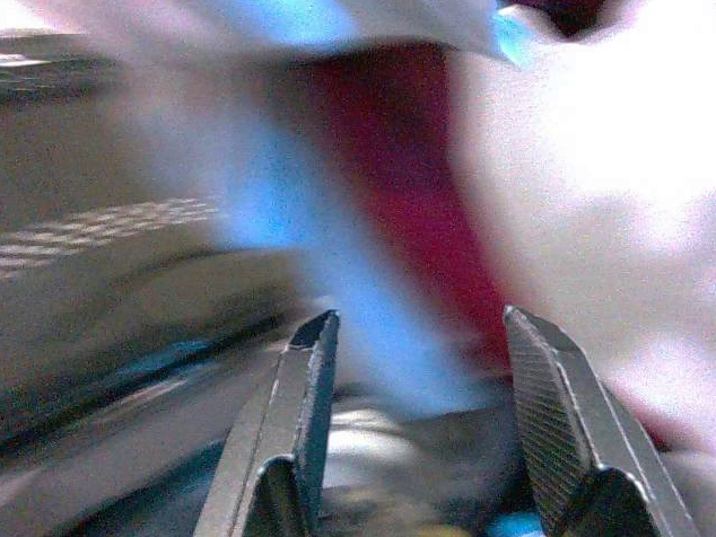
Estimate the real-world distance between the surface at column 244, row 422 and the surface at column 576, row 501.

About 54 mm.

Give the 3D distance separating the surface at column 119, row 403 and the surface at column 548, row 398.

About 424 mm.

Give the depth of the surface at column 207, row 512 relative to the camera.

About 63 mm.

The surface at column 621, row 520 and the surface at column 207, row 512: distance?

About 59 mm.

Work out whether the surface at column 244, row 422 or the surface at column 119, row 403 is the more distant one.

The surface at column 119, row 403.

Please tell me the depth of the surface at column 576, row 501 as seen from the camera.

About 71 mm.

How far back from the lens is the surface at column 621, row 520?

About 66 mm.

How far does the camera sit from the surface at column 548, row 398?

About 82 mm.

